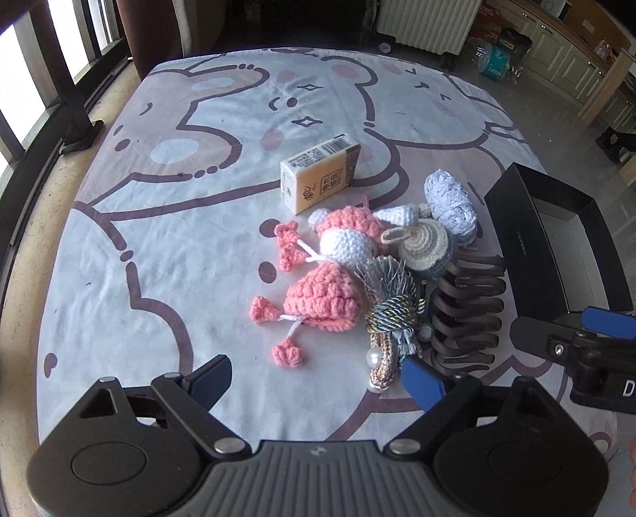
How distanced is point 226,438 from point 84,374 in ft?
0.756

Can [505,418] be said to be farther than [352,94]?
No

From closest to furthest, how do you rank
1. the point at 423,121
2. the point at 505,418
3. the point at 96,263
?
the point at 505,418
the point at 96,263
the point at 423,121

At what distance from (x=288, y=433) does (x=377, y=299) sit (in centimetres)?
11.9

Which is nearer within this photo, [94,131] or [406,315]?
[406,315]

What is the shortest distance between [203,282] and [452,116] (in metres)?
0.442

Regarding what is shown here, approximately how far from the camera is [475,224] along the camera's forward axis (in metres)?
0.246

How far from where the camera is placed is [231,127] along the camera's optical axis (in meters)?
0.311

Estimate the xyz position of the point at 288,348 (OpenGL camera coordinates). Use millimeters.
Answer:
(-20, -41, -210)

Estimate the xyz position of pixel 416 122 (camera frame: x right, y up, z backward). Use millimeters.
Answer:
(141, 238, -354)

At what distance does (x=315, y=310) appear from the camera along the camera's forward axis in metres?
0.190

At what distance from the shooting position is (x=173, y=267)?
23.9 cm

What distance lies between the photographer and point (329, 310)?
18.8 centimetres

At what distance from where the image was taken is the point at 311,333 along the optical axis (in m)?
0.229

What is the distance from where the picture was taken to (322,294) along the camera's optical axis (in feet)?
0.623

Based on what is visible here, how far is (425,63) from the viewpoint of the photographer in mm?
821

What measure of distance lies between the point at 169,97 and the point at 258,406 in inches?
17.27
